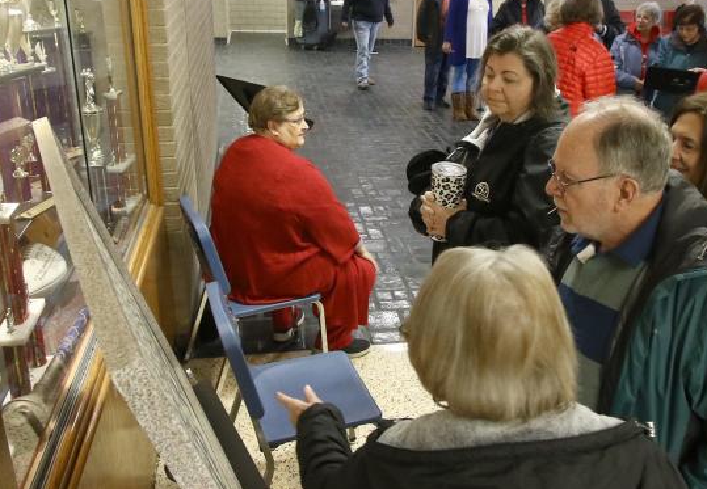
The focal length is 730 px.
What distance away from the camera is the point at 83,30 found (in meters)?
2.68

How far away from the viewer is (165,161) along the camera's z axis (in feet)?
10.7

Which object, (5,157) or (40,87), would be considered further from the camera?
(40,87)

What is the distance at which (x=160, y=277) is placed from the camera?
3194mm

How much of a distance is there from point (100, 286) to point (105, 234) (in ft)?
1.45

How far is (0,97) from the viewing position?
75.0 inches

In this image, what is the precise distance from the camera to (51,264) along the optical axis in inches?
80.1

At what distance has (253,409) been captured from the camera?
7.65ft

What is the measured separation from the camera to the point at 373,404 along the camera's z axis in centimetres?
248

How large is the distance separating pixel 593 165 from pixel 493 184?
809 millimetres

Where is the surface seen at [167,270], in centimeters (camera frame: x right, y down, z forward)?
(-86, 12, 336)

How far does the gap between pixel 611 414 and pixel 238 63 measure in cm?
1057

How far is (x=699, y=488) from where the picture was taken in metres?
1.59

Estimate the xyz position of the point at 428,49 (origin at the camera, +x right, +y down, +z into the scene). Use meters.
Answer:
(0.89, -2.33, 8.81)

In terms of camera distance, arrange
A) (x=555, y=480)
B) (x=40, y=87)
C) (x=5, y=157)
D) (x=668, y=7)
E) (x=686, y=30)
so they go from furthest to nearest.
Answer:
(x=668, y=7)
(x=686, y=30)
(x=40, y=87)
(x=5, y=157)
(x=555, y=480)

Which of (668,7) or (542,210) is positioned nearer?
(542,210)

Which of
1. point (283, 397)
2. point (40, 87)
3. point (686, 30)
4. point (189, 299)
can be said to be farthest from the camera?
point (686, 30)

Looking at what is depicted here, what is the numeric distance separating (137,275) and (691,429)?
1856mm

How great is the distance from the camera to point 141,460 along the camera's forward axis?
2.59 meters

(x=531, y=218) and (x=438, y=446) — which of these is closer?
(x=438, y=446)

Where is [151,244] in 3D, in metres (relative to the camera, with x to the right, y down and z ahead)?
(-0.82, 0.00, 2.96)

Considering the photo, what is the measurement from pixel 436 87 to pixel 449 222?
6829 mm

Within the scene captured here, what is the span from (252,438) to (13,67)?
1.79 metres
